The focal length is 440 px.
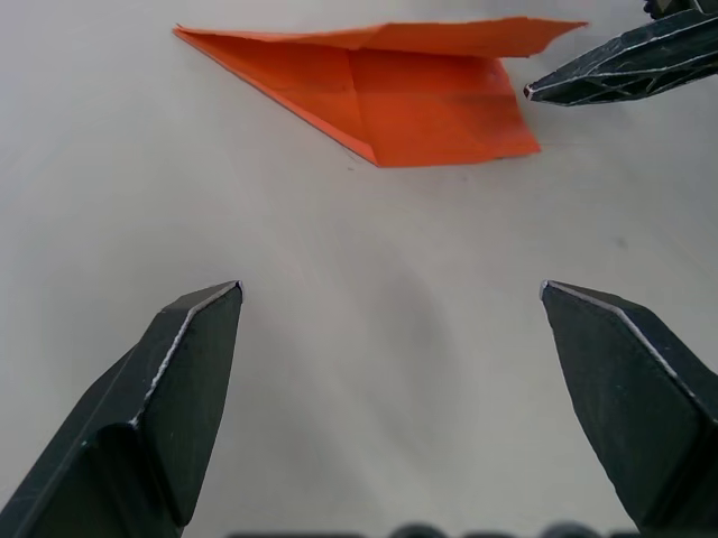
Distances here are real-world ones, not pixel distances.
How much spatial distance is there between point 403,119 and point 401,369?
103 mm

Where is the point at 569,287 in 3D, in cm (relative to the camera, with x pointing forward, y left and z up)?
(9.4, -4.5, -0.5)

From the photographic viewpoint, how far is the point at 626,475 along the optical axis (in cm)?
7.1

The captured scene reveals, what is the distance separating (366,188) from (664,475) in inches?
4.99

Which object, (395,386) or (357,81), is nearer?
(395,386)

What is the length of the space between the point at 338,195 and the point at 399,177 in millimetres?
27

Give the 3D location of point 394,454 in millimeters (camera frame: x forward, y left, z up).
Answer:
(132, -11, -57)

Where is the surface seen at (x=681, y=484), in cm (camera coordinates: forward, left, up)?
(6.0, -4.5, -3.0)

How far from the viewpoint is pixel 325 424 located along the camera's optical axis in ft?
0.429

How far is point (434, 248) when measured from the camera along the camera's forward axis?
162mm

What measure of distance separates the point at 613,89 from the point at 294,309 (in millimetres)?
142

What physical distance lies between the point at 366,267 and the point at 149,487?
0.337ft

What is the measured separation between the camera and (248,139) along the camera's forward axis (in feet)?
0.543

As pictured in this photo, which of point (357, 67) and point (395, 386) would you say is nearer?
point (395, 386)

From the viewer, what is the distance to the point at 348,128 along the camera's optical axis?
17.6cm

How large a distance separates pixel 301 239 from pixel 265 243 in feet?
0.041

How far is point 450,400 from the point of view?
141mm

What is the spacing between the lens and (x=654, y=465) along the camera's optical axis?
0.212 feet

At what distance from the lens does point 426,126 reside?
185 millimetres

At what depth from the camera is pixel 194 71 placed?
173mm
